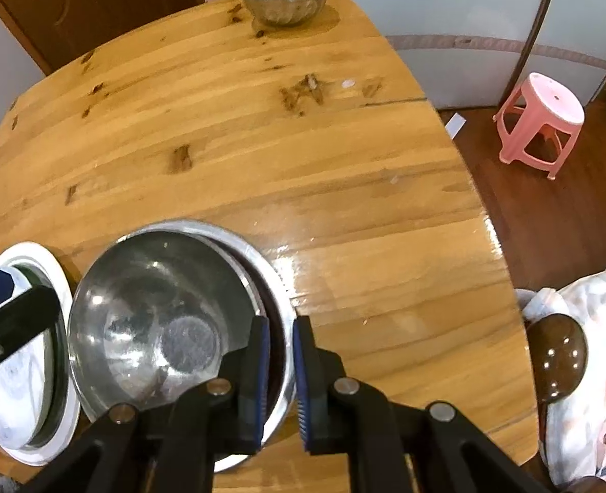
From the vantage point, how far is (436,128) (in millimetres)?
249

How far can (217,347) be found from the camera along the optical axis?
0.151 metres

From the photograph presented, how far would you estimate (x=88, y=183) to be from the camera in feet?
0.864

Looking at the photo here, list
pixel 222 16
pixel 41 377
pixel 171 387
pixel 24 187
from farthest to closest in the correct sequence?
pixel 222 16, pixel 24 187, pixel 41 377, pixel 171 387

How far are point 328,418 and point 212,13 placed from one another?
50.8 centimetres

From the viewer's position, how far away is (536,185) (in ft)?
3.112

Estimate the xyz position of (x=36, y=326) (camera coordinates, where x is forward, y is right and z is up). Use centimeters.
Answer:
(8.9, -10.7, -3.3)

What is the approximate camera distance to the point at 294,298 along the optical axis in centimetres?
20.8

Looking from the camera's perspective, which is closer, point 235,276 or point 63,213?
point 235,276

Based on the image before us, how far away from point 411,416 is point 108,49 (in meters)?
0.589

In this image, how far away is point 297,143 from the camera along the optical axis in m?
0.252

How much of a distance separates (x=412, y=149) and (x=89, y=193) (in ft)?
1.003

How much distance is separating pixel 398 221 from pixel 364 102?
12.2cm

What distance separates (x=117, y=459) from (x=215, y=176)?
22.9cm

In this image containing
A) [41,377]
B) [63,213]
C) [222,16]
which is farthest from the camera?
[222,16]

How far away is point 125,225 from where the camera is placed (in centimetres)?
24.0

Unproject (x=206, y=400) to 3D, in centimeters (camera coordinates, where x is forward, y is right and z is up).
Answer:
(7.2, -2.4, -4.0)

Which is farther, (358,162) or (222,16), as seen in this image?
(222,16)

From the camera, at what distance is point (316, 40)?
0.305 m

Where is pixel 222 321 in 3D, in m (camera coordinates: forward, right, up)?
(0.150, -0.040, -0.038)

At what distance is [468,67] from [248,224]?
109.4 cm

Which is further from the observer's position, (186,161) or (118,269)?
(186,161)

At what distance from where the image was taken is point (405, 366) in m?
0.187
